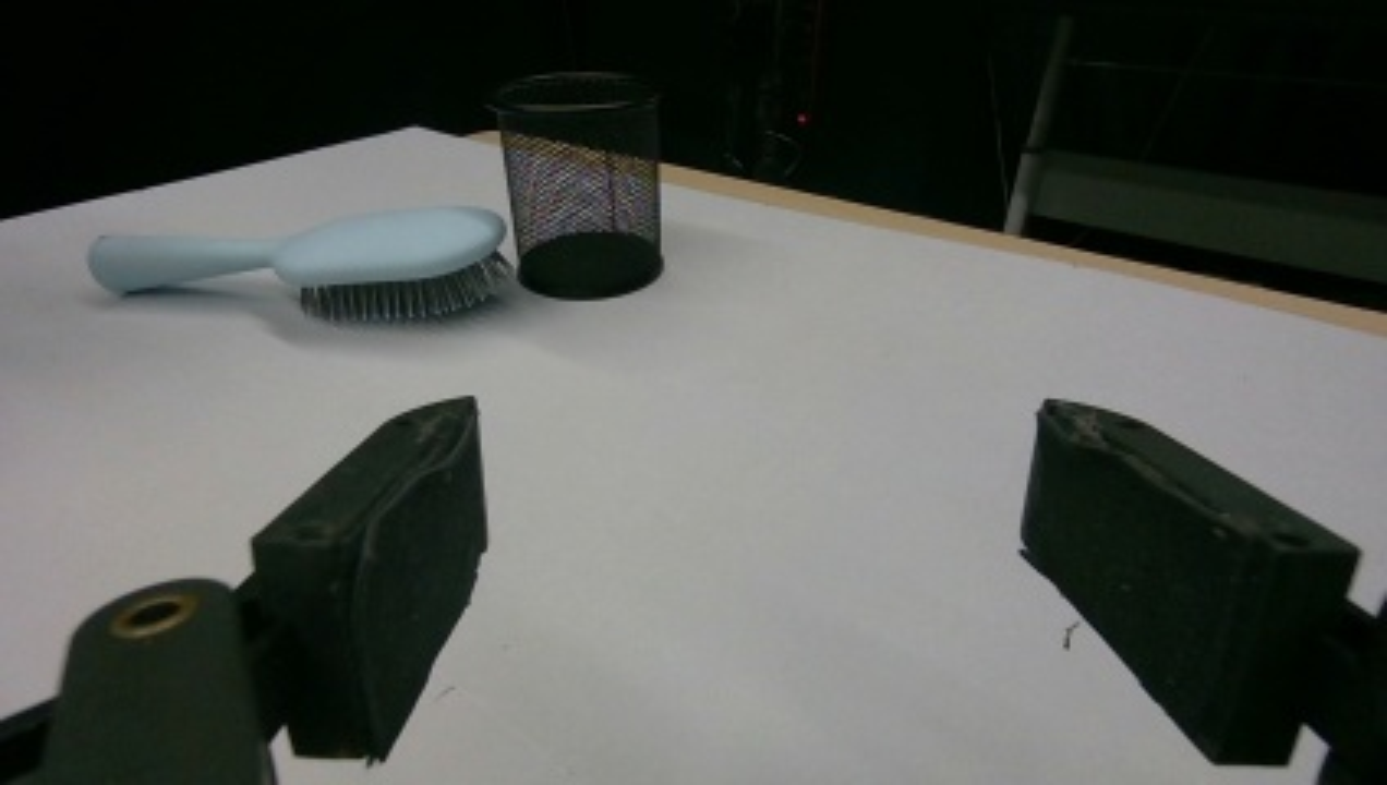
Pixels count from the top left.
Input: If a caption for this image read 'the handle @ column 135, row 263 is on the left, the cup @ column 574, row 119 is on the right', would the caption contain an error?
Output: No
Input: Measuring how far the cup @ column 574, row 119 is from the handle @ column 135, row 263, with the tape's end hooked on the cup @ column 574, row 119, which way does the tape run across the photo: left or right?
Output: Left
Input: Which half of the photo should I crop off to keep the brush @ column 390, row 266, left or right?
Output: Right
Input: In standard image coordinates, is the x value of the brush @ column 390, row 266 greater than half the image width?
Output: No
